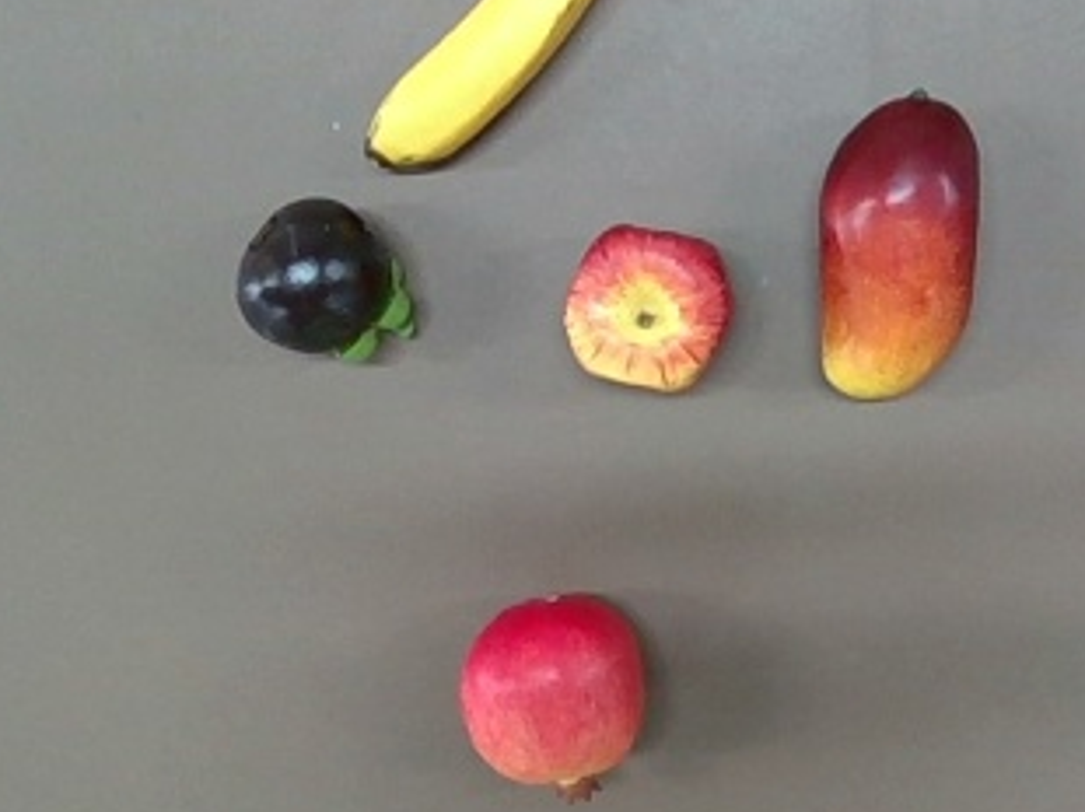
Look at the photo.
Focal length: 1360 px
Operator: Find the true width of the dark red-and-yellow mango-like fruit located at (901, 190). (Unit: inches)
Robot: 2.4in
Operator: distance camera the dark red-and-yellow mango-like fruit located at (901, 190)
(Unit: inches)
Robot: 20.4in
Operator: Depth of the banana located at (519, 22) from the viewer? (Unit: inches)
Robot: 20.7in
